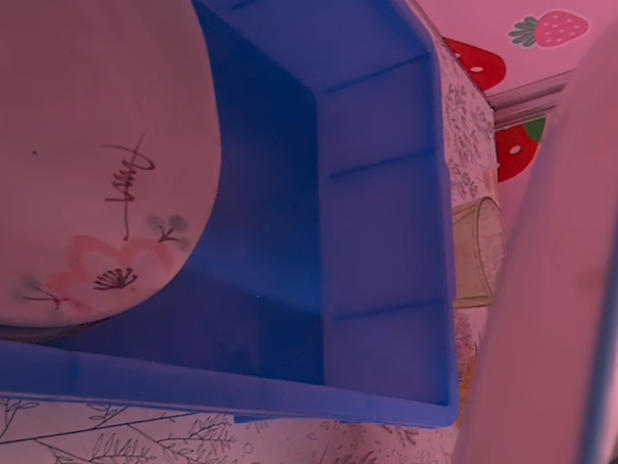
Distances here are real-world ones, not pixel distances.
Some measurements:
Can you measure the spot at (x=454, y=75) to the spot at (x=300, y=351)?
47.3 cm
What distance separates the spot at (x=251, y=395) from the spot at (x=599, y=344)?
18.4 cm
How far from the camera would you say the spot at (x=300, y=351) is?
41.4 cm
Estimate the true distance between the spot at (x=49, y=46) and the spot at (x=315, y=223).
20.2 cm
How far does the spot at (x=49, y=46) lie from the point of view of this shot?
29.5 cm
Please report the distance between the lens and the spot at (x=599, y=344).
6.1 cm
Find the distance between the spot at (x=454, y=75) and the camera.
77.8 cm
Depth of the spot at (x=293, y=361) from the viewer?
40.7 cm
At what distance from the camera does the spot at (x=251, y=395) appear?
23.3 cm
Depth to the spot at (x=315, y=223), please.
45.9 cm
